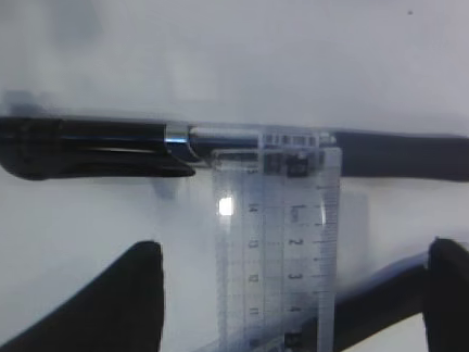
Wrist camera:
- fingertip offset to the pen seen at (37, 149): 63 millimetres to the left, 23 millimetres up, 21 millimetres forward
